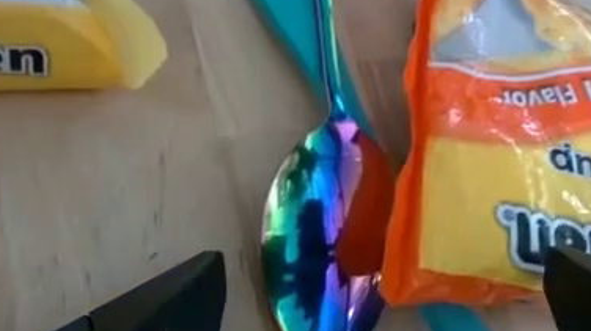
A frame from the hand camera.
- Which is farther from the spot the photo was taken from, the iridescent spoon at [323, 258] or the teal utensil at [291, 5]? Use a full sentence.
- Of the iridescent spoon at [323, 258] and the teal utensil at [291, 5], the more remote from the camera is the teal utensil.
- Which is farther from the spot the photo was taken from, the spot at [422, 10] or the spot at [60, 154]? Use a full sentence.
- Of the spot at [422, 10] and the spot at [60, 154], the more remote from the camera is the spot at [422, 10].
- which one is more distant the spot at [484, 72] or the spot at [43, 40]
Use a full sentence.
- As for the spot at [484, 72] and the spot at [43, 40], the farther away is the spot at [484, 72].
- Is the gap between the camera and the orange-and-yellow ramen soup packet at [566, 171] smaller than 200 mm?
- yes
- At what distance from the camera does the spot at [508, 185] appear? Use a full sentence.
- The scene depth at the spot at [508, 185] is 114 mm.
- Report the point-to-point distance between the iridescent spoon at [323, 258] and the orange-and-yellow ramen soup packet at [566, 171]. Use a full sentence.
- The orange-and-yellow ramen soup packet at [566, 171] lies at a distance from the iridescent spoon at [323, 258] of about 64 mm.
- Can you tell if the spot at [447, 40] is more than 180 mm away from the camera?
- no
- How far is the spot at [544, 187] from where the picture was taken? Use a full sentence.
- The spot at [544, 187] appears at a camera distance of 116 mm.
